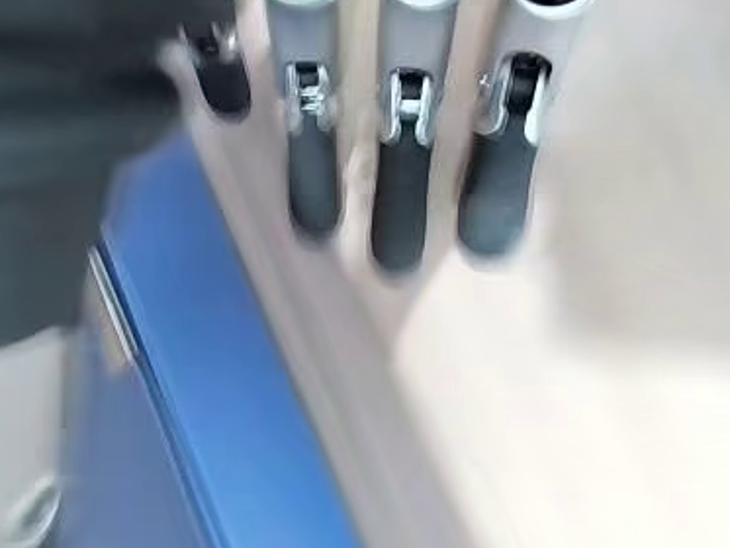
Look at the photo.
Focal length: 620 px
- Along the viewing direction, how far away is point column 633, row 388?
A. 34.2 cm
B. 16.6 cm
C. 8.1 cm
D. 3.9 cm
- B
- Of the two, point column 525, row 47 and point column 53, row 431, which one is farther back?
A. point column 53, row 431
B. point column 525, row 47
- B
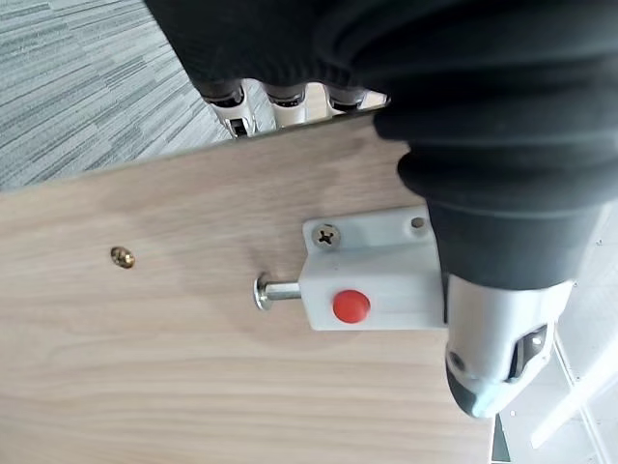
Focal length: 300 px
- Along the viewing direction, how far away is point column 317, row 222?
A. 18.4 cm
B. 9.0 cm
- B
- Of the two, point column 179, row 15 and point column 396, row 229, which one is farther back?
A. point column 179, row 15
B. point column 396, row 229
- B
